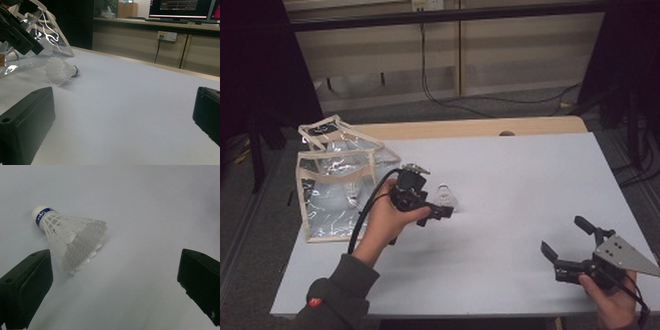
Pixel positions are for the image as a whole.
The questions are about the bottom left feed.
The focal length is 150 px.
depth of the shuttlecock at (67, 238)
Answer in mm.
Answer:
The camera is 120 millimeters from the shuttlecock at (67, 238).
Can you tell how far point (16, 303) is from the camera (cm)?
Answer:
Roughly 5.8 centimeters.
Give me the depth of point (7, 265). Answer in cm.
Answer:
14.4 centimeters, roughly.
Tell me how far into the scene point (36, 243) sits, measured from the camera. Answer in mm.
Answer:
163 millimeters.
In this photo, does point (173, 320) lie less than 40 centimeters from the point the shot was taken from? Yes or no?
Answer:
yes
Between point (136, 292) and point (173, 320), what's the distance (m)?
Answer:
roughly 0.055 meters
